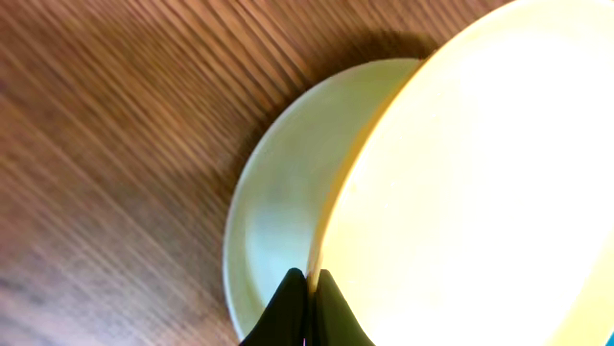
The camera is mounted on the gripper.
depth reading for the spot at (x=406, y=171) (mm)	111
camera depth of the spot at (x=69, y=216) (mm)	134
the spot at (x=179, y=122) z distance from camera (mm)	144
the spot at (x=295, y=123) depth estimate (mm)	154
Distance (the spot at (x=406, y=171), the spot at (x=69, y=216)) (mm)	142
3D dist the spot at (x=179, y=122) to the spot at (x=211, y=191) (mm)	35
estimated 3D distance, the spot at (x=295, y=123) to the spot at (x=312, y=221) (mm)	49
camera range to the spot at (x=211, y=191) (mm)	150
